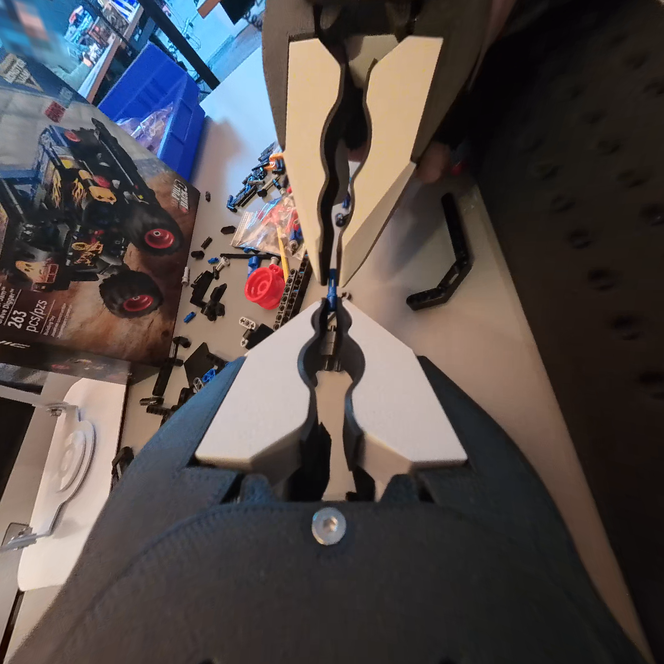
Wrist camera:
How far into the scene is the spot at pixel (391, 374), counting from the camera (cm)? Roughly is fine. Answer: 9
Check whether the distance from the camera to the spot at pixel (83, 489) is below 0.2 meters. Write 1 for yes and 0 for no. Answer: 0
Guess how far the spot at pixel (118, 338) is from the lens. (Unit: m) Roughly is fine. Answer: 0.26
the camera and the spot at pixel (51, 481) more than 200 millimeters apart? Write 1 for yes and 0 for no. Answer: 1
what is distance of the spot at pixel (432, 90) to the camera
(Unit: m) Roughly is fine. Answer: 0.11
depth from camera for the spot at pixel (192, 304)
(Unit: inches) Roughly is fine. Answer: 12
